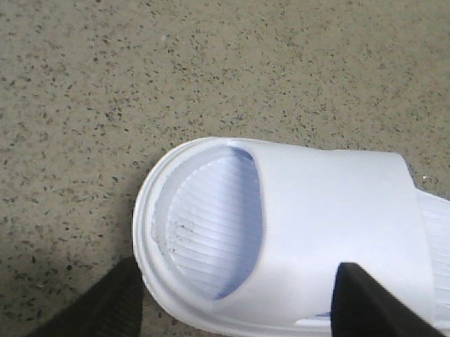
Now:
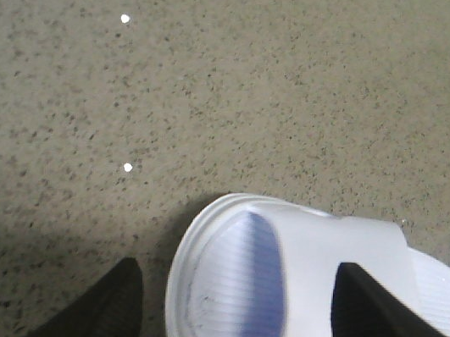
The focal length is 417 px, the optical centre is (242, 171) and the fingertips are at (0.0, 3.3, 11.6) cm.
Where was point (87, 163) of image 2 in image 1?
[65, 110]
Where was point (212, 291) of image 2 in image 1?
[189, 221]
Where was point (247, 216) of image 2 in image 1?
[231, 154]
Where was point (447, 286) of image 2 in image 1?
out of view
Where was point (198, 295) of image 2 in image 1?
[171, 221]
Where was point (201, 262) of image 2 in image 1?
[175, 189]
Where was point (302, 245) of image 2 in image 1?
[283, 171]
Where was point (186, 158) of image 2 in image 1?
[169, 109]
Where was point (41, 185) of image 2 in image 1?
[17, 128]
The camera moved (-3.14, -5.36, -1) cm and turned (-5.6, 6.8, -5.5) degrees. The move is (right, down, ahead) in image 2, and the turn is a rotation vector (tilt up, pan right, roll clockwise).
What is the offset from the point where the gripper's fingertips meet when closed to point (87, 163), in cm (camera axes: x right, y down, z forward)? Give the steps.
In image 1: (65, 110)
Lens distortion: small
Corrected for the turn = (65, 110) rotated by (5.6, -6.8, 5.5) degrees = (8, 42)
Shift in y = 42 - 163 = -121 px
Pixels from centre = 42 - 171 = -129 px
Depth = (focal length * move down - pixels from centre * move ahead) / shift = (417 * (-5.36) - (-129) * (-1)) / (-121) = (-2235.12 - 129) / (-121) = -2364.12 / (-121) = 19.5 cm
Right of the camera = (x - centre x) * depth / focal length = (87 - 242) * 19.5 / 417 = -7.2 cm
Down from the camera = (y - centre y) * depth / focal length = (163 - 171) * 19.5 / 417 = -0.4 cm
From the fingertips = (right, down, depth) - fingertips = (-7.2, -0.4, 19.5) - (0.0, 3.3, 11.6) = (-7.2, -3.7, 7.9) cm
Would closing now pinch that exact spot? no
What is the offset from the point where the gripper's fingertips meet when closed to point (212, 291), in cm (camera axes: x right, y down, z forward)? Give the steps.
In image 1: (189, 221)
Lens distortion: small
Corrected for the turn = (189, 221) rotated by (5.6, -6.8, 5.5) degrees = (136, 173)
Shift in y = 173 - 291 = -118 px
Pixels from centre = 173 - 171 = 2 px
Depth = (focal length * move down - pixels from centre * move ahead) / shift = (417 * (-5.36) - 2 * (-1)) / (-118) = (-2235.12 - (-2)) / (-118) = -2233.12 / (-118) = 18.9 cm
Right of the camera = (x - centre x) * depth / focal length = (212 - 242) * 18.9 / 417 = -1.4 cm
Down from the camera = (y - centre y) * depth / focal length = (291 - 171) * 18.9 / 417 = 5.4 cm
From the fingertips = (right, down, depth) - fingertips = (-1.4, 5.4, 18.9) - (0.0, 3.3, 11.6) = (-1.4, 2.1, 7.3) cm
Would closing now pinch that exact spot? no
